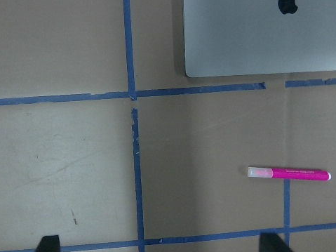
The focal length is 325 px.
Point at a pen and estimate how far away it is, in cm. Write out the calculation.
Position in the image: (290, 174)
Opposite edges: (248, 172), (331, 175)
Apparent span = sqrt((331 - 248)^2 + (175 - 172)^2) = 83 px
Real span ≈ 13.6 cm
Depth = focal length * real span / apparent span = 325 * 13.6 / 83 = 53.3 cm
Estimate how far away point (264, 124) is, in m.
0.514
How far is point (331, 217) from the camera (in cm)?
54.2
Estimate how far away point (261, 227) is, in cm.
53.7
